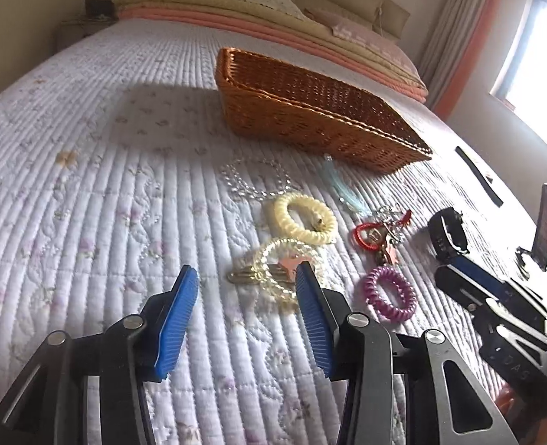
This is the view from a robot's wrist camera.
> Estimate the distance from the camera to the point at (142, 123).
23.2 cm.
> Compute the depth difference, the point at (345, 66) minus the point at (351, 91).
73.9 cm.
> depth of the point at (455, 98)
164.5 cm.
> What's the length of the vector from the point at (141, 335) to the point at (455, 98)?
243.6 cm.
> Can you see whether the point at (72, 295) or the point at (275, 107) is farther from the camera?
The point at (275, 107).
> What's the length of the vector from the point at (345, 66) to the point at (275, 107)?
118.4 cm.
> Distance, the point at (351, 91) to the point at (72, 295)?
45.0 cm.
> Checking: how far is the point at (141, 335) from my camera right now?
6.9 cm.
